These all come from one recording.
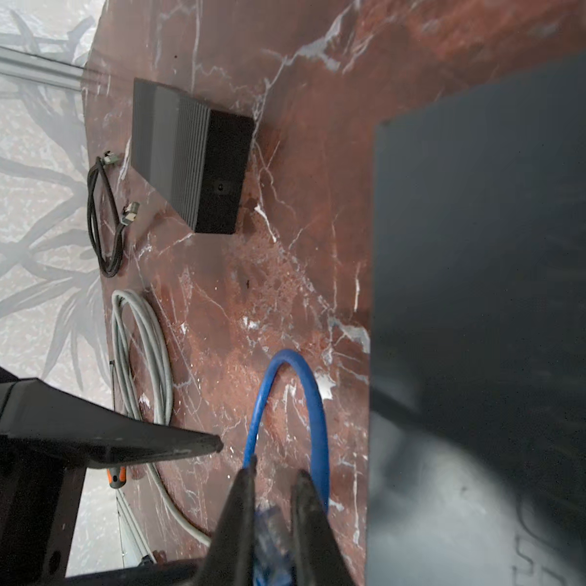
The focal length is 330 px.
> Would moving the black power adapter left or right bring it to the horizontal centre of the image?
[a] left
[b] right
b
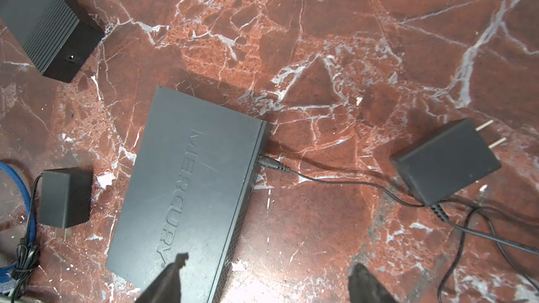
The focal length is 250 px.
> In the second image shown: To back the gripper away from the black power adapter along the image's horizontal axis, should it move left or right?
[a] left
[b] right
a
